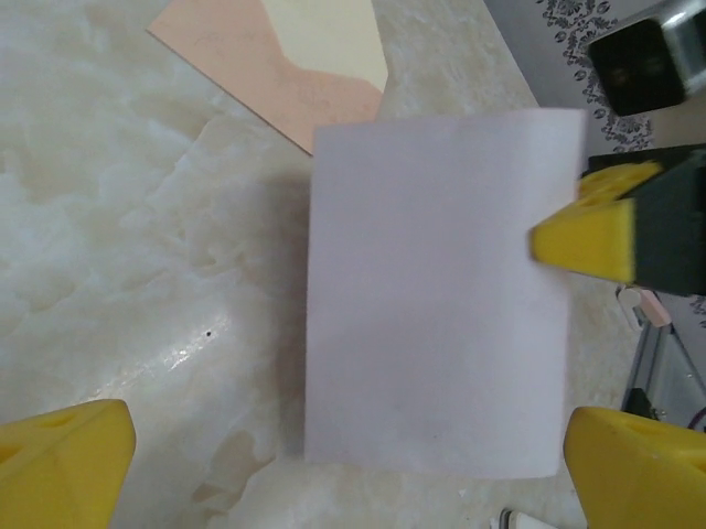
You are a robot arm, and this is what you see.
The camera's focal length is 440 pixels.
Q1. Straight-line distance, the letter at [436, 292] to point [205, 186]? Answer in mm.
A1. 145

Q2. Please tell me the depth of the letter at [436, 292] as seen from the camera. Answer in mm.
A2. 192

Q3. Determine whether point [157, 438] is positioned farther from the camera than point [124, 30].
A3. No.

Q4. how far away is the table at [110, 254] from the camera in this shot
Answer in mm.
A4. 209

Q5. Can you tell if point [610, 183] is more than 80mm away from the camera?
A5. Yes.

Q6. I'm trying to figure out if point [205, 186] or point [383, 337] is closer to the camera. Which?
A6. point [383, 337]

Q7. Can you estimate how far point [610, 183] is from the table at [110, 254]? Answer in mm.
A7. 233

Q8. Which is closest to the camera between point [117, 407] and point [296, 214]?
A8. point [117, 407]

